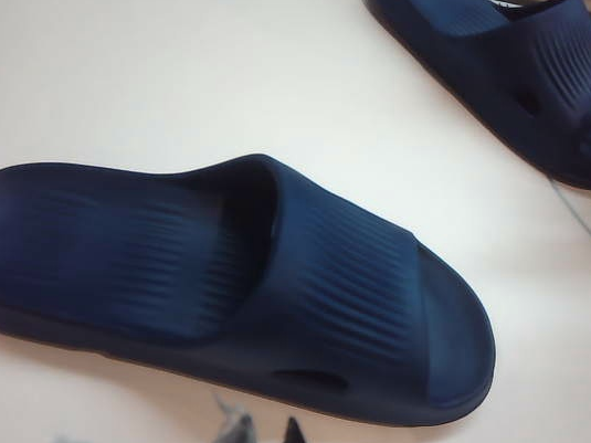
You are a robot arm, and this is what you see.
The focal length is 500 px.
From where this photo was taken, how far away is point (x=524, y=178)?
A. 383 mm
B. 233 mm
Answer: A.
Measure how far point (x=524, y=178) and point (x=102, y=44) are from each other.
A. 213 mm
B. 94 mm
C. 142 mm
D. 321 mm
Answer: D.
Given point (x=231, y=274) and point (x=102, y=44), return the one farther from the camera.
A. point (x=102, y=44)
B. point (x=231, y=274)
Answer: A.
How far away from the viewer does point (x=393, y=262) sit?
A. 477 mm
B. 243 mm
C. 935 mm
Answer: B.
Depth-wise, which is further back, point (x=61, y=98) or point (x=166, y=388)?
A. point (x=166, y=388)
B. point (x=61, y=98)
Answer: B.
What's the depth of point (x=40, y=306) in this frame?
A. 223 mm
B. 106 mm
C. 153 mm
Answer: A.
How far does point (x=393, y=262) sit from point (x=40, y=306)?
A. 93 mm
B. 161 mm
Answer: B.
